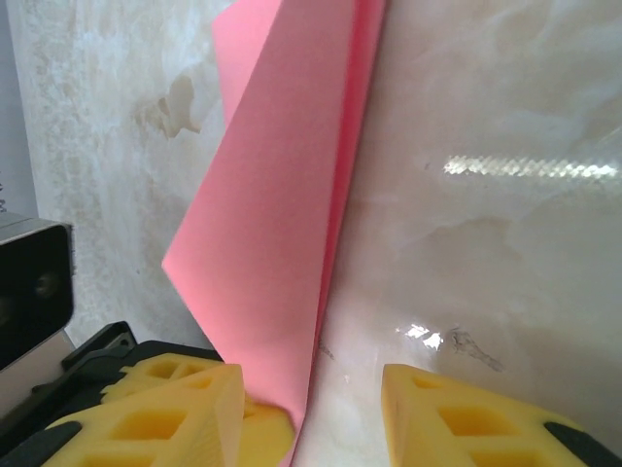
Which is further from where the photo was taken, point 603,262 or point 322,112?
point 322,112

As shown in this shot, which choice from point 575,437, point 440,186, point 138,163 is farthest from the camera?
point 138,163

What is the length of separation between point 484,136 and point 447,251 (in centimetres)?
2.6

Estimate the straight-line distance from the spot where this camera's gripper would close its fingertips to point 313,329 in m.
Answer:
0.027

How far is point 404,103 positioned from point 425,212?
26 mm

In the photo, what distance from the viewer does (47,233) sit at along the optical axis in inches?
4.68

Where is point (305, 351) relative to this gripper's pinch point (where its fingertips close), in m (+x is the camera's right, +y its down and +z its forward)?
(-0.002, 0.001, 0.029)

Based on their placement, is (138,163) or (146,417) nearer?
(146,417)

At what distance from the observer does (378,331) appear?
107mm

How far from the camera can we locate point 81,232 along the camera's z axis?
1.194 feet

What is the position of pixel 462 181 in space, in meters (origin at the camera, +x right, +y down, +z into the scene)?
(0.033, -0.012, 0.083)

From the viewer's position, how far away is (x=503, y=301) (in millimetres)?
80

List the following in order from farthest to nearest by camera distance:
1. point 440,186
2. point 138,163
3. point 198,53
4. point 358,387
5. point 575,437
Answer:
point 138,163, point 198,53, point 358,387, point 440,186, point 575,437

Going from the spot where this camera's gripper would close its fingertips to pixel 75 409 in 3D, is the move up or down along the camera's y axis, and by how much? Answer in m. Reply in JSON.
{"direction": "down", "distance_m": 0.022}

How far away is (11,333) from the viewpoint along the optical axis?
0.369ft

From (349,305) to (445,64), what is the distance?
0.068 meters

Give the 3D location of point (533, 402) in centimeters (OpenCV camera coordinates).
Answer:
(4.6, 3.4, 7.8)

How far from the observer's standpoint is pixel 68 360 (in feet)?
0.487

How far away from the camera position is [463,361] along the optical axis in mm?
89

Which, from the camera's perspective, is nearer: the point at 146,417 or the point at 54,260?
the point at 146,417

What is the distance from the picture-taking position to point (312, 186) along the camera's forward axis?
104 millimetres

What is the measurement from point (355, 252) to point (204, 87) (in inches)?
3.93

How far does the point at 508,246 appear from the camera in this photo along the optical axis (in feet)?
0.254

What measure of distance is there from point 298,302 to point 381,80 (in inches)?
2.60

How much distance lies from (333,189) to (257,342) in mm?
56

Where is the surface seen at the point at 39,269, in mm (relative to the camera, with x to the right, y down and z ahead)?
(-85, 10, 118)

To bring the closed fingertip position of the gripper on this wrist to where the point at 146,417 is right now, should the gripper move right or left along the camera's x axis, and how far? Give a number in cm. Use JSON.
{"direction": "left", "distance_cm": 3.1}
